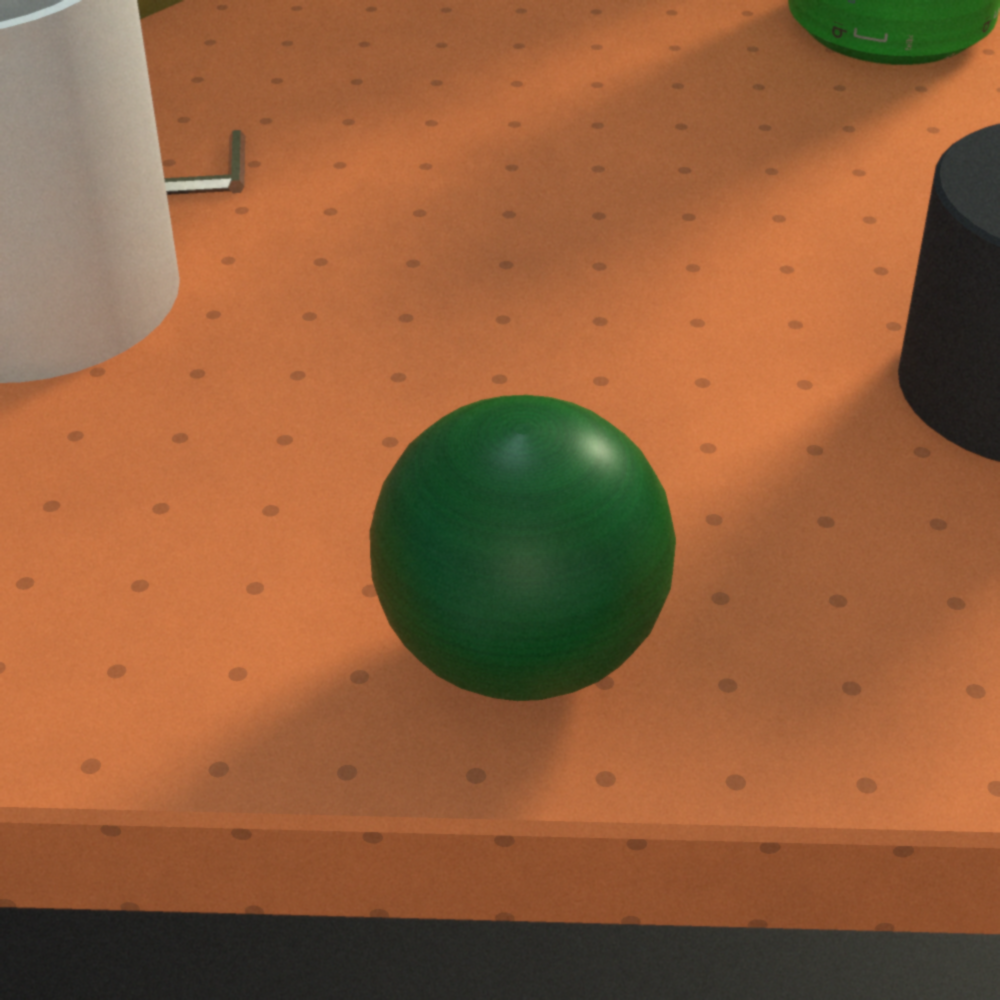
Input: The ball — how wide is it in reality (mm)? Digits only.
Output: 55
